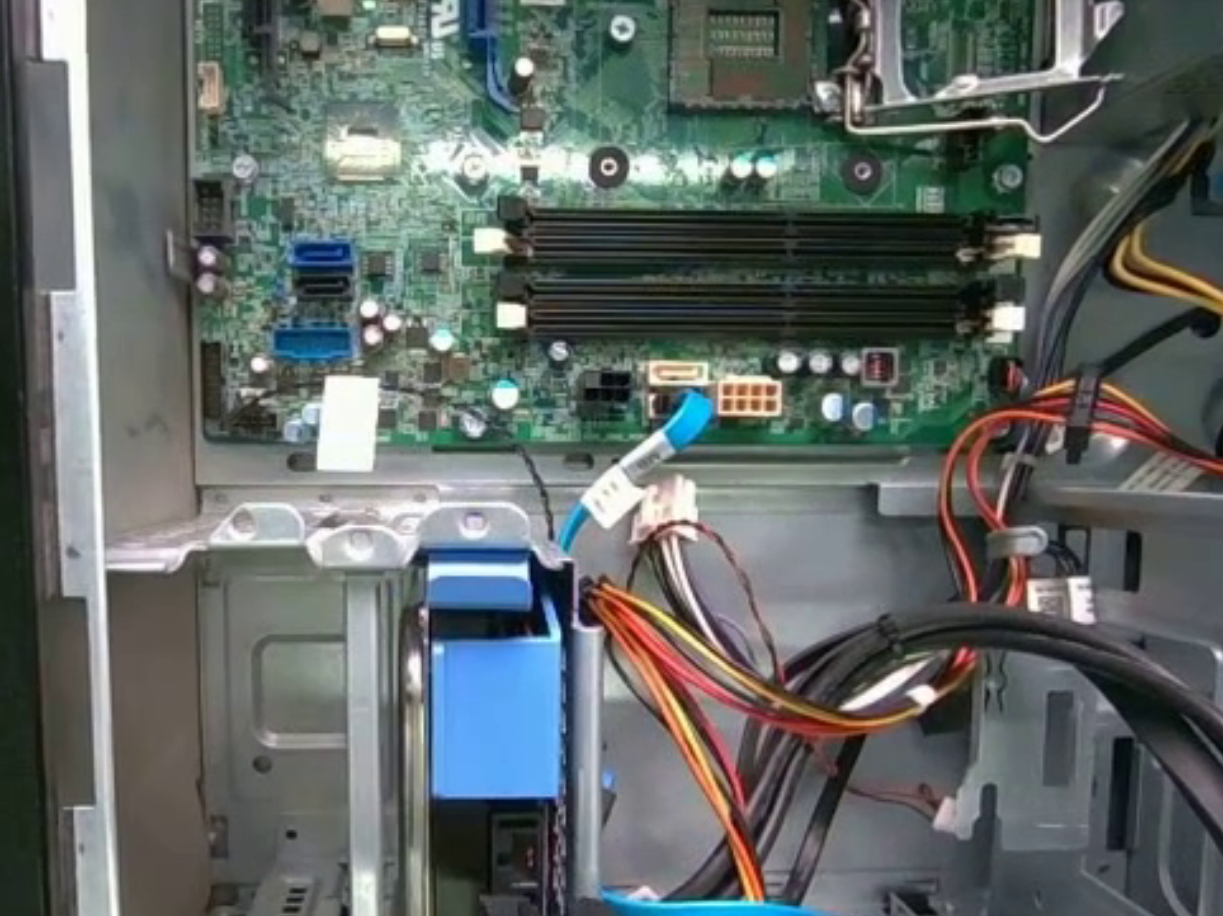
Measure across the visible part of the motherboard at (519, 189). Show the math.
Real size ≈ 24.0 cm
Edge pixels: (194, 189), (1023, 189)
Apparent size = 1023 − 194 = 829 px
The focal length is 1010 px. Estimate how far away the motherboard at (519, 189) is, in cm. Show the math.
Distance = focal length × real size ÷ apparent size = 1010 × 24.0 ÷ 829 = 29.2 cm
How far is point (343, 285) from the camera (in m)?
0.284
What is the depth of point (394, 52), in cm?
28.4
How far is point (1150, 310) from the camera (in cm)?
30.7
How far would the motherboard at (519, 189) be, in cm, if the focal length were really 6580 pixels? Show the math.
Distance = focal length × real size ÷ apparent size = 6580 × 24.0 ÷ 829 = 190.5 cm
